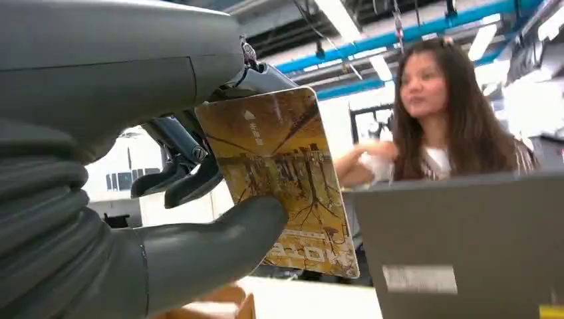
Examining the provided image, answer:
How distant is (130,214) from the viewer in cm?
85.2
